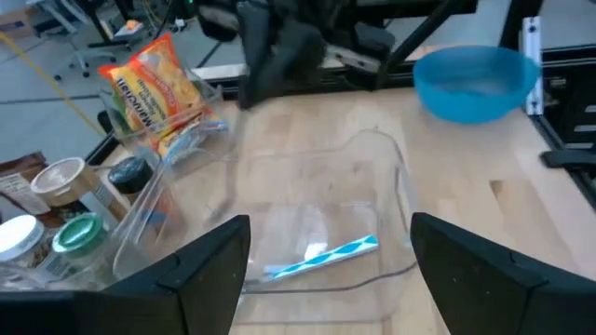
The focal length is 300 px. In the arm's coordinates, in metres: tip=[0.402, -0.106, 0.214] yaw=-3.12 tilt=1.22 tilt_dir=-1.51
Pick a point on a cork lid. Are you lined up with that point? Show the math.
Cork lid: pixel (57, 176)
Spot straight below the gripper: below the picture
Gap right in the picture: about -0.302 m
Gap up in the picture: about 0.184 m
Picture right, in the arm's axes = (cos(yaw), sin(yaw)) = (cos(-3.12), sin(-3.12)) = (-1.000, -0.022)
Picture up, in the arm's axes = (-sin(yaw), cos(yaw)) = (0.022, -1.000)
Move = gap right * picture right + gap up * picture up = -0.302 * (-1.000, -0.022) + 0.184 * (0.022, -1.000) = (0.306, -0.177) m
New position = tip + move = (0.402, -0.106) + (0.306, -0.177) = (0.708, -0.283) m
Distance to move = sqrt(0.306^2 + (-0.177)^2) = 0.354 m
Lined up (within 0.02 m)? 0.354 >= 0.02, so no
